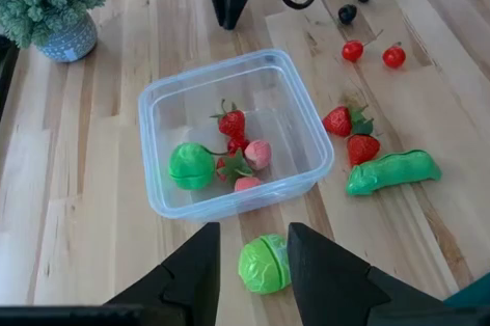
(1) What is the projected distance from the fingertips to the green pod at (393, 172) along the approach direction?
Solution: about 21.0 centimetres
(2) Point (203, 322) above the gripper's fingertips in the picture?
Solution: no
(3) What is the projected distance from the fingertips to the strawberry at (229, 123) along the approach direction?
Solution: about 27.3 centimetres
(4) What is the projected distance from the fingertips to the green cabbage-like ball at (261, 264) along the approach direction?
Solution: about 15.3 centimetres
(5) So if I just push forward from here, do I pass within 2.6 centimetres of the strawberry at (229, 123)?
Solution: yes
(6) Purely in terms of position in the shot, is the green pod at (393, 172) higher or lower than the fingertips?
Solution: higher
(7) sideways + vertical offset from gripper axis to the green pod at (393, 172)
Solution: 14.7 centimetres to the right, 4.6 centimetres down
